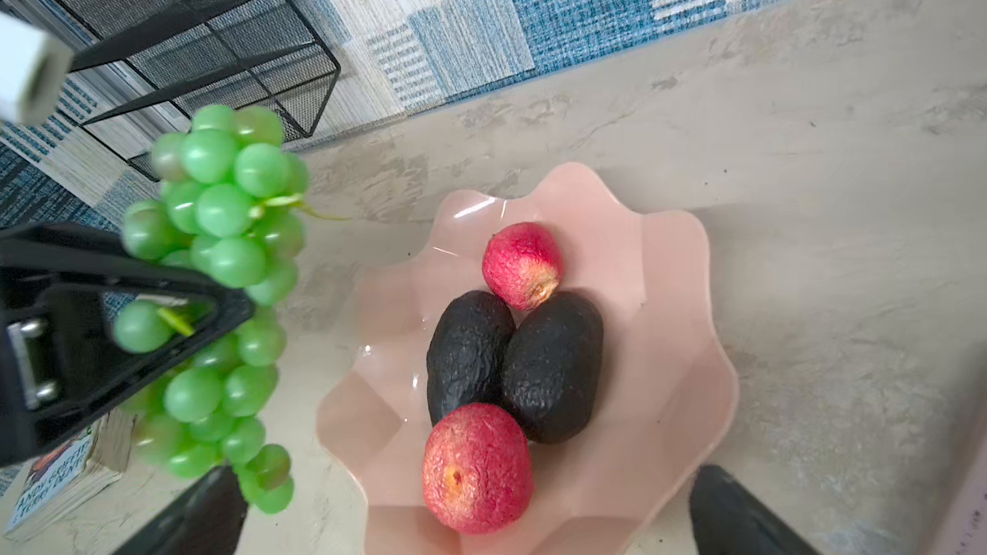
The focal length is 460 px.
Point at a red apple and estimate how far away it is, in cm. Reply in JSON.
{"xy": [475, 455], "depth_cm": 22.3}
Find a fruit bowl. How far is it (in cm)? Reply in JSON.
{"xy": [607, 478], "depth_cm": 23.9}
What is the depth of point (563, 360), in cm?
25.9
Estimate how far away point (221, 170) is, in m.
0.175
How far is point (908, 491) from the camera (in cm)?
20.6
